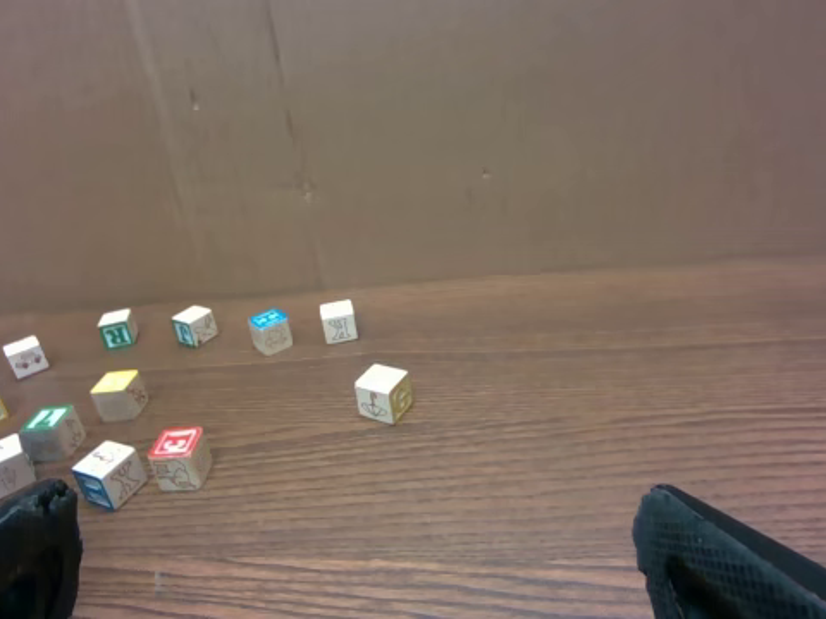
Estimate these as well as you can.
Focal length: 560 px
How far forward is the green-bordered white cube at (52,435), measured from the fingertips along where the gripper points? I'd say 26.7 cm.
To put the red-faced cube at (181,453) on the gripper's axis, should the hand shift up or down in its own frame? To aim directly at the red-faced cube at (181,453), the end effector must shift, in its own frame, down.
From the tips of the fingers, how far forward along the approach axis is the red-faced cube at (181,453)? Approx. 22.0 cm.
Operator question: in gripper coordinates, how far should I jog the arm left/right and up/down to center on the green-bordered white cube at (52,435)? Shift 24.2 cm to the left and 19.1 cm down.
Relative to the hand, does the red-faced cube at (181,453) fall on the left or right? Left, that's it.
